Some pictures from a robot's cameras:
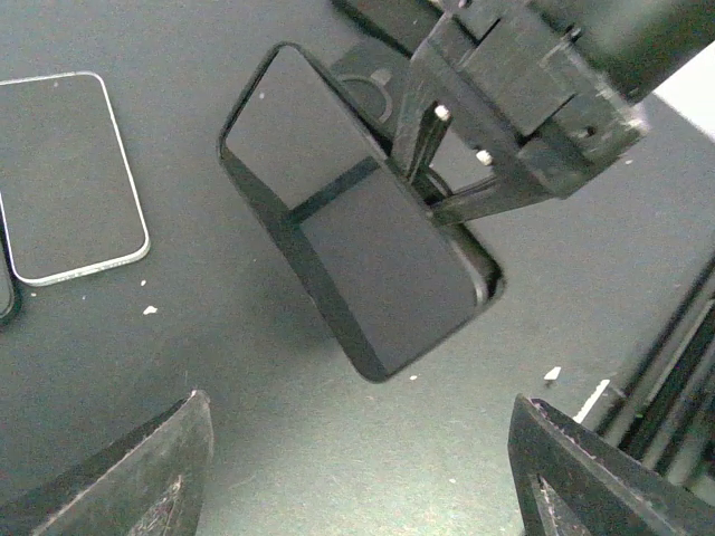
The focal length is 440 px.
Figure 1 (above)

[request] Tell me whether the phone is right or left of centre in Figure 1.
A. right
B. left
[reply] B. left
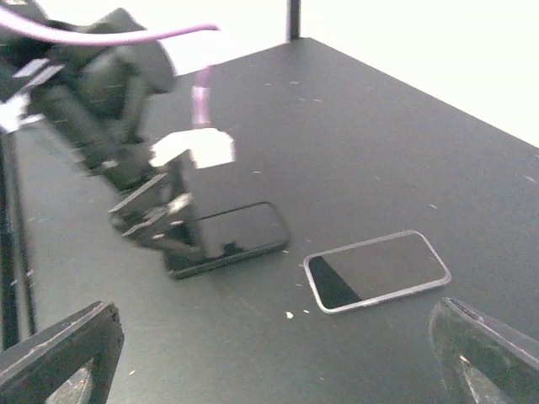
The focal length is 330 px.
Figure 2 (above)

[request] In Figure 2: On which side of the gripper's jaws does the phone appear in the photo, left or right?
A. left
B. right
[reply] B. right
